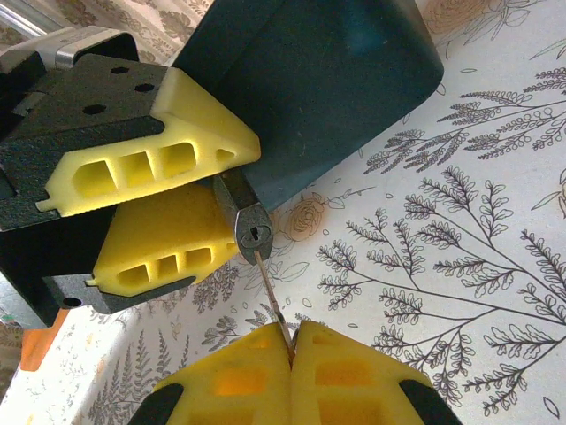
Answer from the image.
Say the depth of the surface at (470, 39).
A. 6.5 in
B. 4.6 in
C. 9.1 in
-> A. 6.5 in
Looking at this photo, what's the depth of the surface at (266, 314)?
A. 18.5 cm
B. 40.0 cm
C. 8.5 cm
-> A. 18.5 cm
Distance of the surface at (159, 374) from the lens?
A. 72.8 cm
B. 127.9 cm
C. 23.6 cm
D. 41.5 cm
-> C. 23.6 cm
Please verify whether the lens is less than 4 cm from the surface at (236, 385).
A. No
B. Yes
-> A. No
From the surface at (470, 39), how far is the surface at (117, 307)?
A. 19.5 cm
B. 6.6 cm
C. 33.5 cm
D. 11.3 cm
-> A. 19.5 cm
